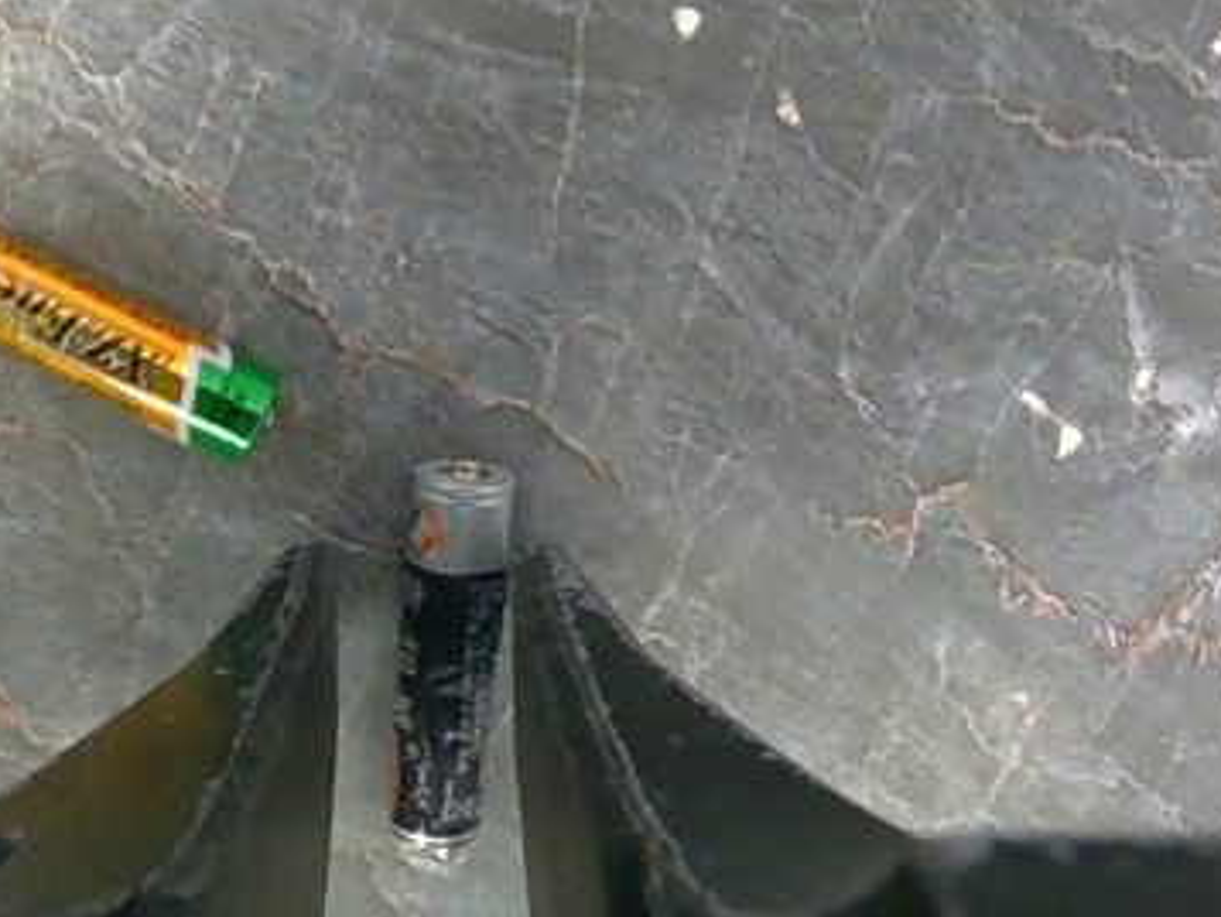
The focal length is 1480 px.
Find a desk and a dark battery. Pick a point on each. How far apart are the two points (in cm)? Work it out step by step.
Desk: at (1120, 94), depth ≈ 14.9 cm
Dark battery: at (446, 675), depth ≈ 15.1 cm
Gap in the image plane ≈ 9.0 cm
Depth gap = 15.1 − 14.9 = 0.2 cm
Straight-line distance = √(gap in the image plane² + depth gap²) = √(9.0² + 0.2²) = 9.0 cm
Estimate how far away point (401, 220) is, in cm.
14.6
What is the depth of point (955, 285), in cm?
15.2
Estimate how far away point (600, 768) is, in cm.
8.9
